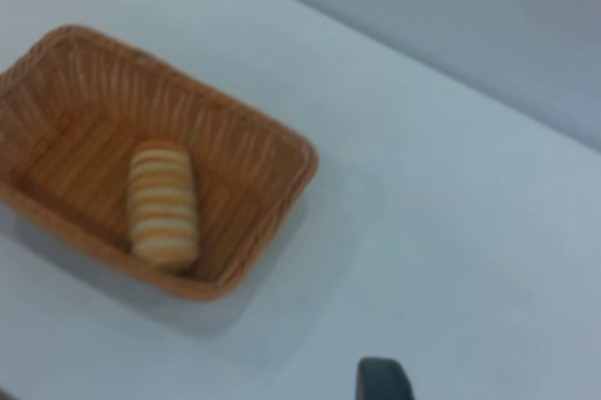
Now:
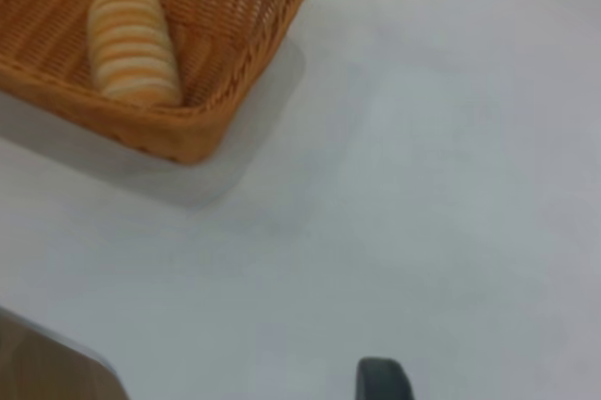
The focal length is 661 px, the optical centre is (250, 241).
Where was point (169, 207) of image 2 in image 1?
[180, 342]
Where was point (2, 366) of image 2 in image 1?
hidden
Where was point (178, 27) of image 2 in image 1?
[202, 172]
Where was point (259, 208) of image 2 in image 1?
[253, 349]
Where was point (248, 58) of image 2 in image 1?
[256, 238]
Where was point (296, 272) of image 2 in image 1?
out of view
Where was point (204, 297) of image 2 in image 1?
out of view
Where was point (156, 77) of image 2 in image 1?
[180, 238]
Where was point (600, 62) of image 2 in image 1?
[556, 234]
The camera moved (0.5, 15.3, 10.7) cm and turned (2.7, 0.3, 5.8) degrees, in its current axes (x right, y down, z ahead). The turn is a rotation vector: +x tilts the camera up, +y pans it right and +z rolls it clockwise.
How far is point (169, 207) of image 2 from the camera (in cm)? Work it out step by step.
In image 1: (180, 342)
Lens distortion: small
With the camera's turn undone = (180, 342) rotated by (-2.7, -0.3, -5.8) degrees = (188, 381)
Parallax in y = 381 − 207 = 174 px
Pixels from centre = 381 − 241 = 140 px
Depth = (focal length × move down − pixels from centre × move ahead) ÷ parallax = (661 × 15.3 − 140 × 10.7) ÷ 174 = (10113.3 − 1498) ÷ 174 = 8615.3 ÷ 174 = 49.5 cm
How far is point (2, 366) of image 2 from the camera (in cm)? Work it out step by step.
In image 1: hidden, so can't triangulate
Depth by eye ≈ 127.0 cm
